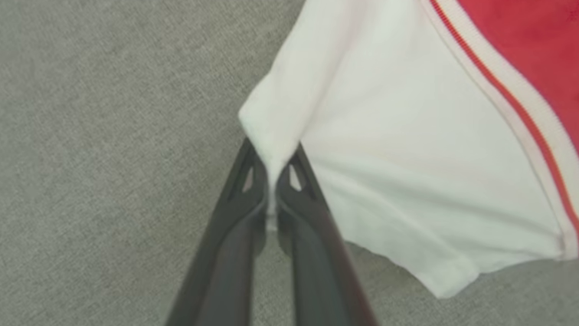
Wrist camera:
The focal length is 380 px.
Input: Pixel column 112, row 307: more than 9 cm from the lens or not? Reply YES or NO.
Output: YES
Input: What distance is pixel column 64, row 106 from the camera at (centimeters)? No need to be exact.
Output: 17 cm
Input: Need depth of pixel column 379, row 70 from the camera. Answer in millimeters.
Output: 152 mm
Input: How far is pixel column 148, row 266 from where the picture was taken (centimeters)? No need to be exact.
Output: 17 cm
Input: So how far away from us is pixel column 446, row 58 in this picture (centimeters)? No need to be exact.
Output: 15 cm
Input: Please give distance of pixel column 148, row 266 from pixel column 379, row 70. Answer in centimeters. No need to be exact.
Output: 13 cm
